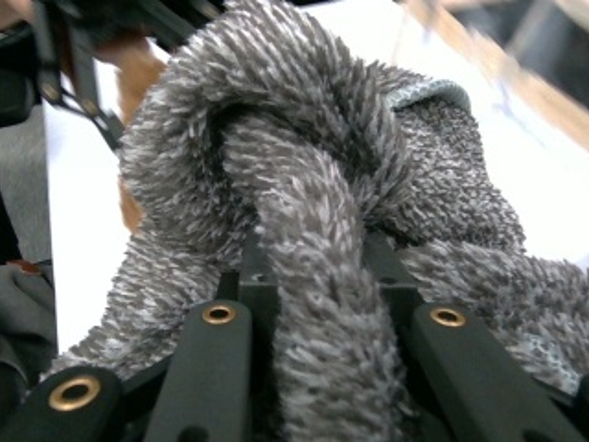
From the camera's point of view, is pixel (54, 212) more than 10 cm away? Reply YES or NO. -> YES
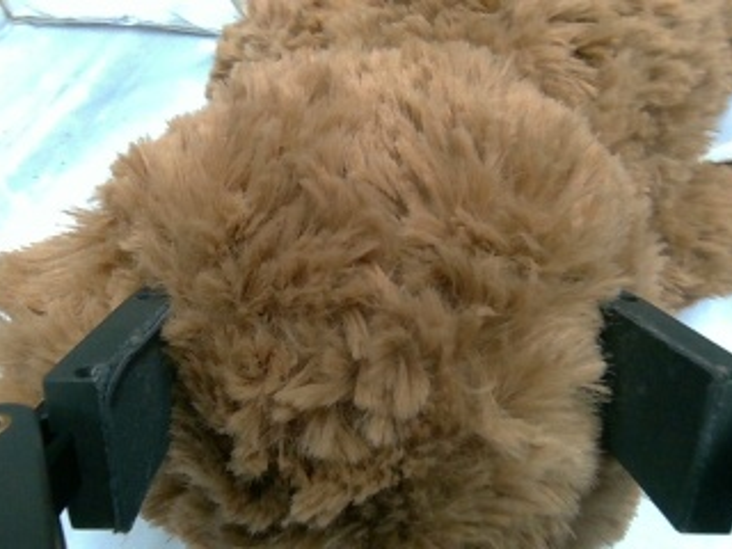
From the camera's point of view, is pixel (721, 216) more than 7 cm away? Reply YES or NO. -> YES
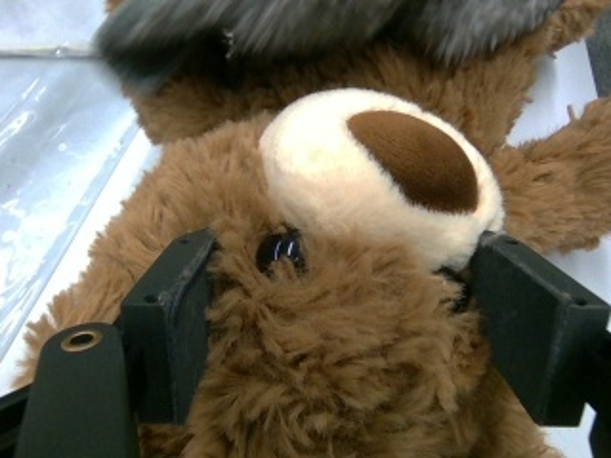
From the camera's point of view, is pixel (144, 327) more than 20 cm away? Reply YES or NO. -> NO
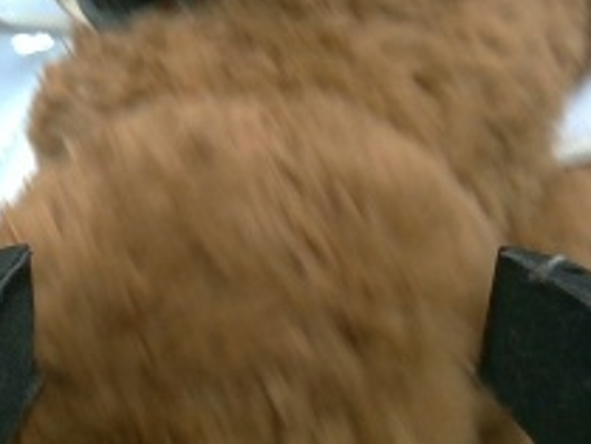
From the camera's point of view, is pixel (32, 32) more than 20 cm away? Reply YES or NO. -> YES
